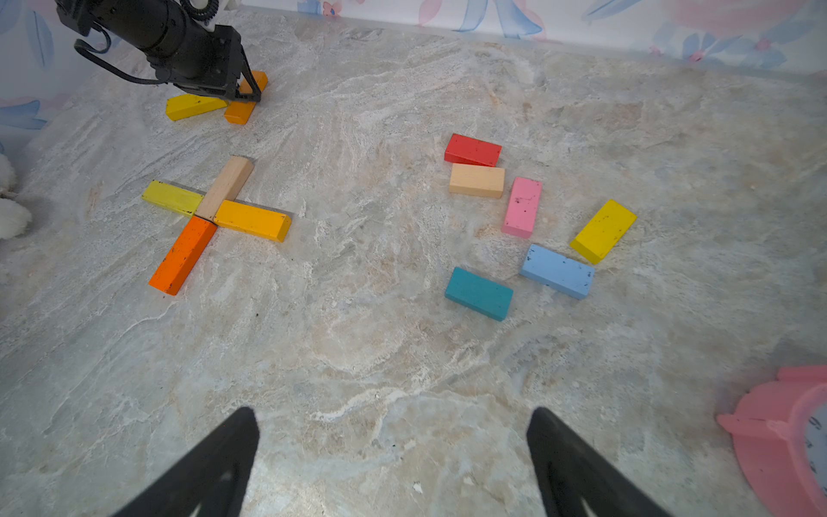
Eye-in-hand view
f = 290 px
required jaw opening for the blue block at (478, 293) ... 31mm
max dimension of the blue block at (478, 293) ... 60mm
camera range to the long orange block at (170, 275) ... 329mm
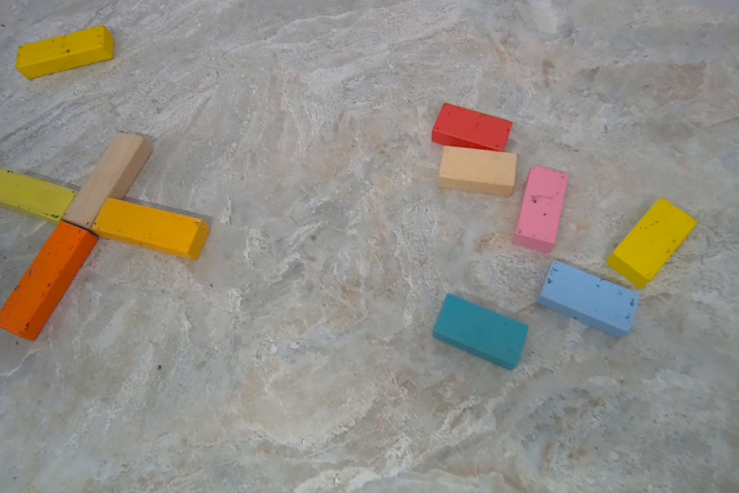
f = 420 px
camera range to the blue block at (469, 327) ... 294mm
